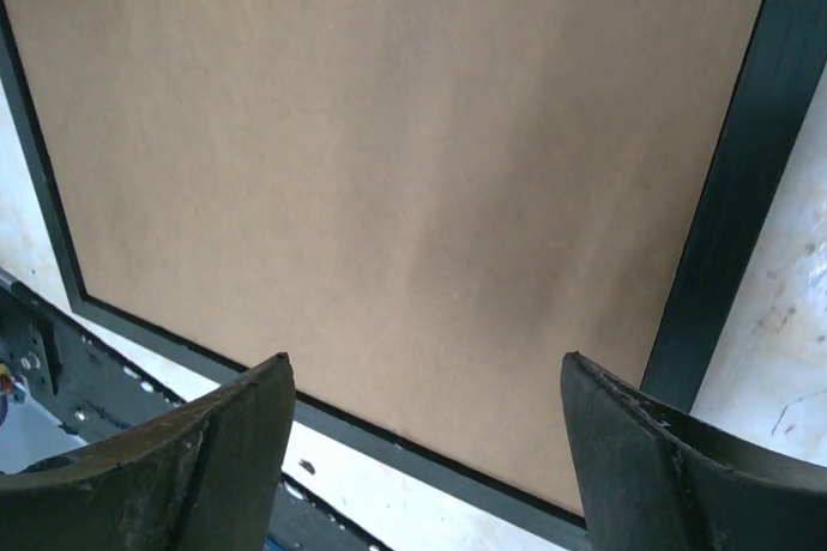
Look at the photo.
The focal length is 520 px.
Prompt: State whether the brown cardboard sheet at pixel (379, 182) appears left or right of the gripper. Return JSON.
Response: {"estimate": "left"}

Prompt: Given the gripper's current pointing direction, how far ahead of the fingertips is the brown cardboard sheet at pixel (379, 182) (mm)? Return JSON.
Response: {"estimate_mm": 71}

